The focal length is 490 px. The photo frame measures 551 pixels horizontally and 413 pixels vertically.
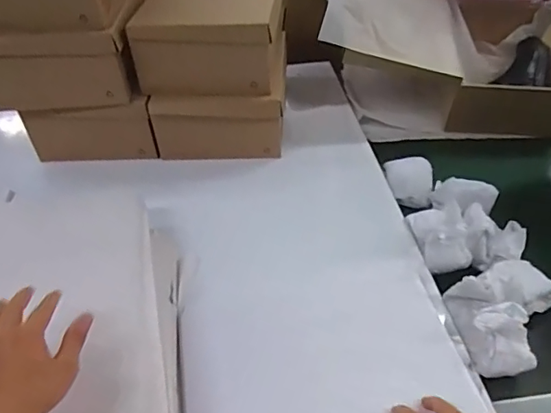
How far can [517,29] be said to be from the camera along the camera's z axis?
125.2 centimetres

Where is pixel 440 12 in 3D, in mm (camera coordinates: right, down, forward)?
(379, -441, 1155)

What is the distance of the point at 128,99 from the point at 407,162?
0.561 m

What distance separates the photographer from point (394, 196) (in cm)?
93.3

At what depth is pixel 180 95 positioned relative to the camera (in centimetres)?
94.9

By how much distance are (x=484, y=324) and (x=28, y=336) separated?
0.545m

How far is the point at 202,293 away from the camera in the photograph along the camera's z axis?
75.1cm

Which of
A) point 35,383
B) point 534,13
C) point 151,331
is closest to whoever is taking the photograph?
point 35,383

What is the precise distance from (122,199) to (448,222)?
646mm

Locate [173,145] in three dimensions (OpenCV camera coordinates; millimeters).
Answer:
(-208, -122, 1023)

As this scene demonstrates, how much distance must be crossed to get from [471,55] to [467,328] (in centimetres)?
81.6

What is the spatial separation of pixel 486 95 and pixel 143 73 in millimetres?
712

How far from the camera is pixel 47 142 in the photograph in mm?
1031

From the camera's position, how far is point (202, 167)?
3.401 feet

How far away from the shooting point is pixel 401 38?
3.388 feet

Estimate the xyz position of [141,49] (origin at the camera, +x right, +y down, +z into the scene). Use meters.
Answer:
(-0.238, -0.278, 0.911)

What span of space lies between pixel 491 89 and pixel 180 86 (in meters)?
0.650

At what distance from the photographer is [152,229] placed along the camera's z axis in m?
0.829

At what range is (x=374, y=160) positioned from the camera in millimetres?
1004

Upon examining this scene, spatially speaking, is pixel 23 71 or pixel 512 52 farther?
pixel 512 52

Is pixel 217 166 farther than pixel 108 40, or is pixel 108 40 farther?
pixel 217 166

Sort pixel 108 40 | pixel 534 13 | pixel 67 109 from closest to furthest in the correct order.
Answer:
pixel 108 40, pixel 67 109, pixel 534 13

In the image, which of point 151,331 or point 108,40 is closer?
point 151,331
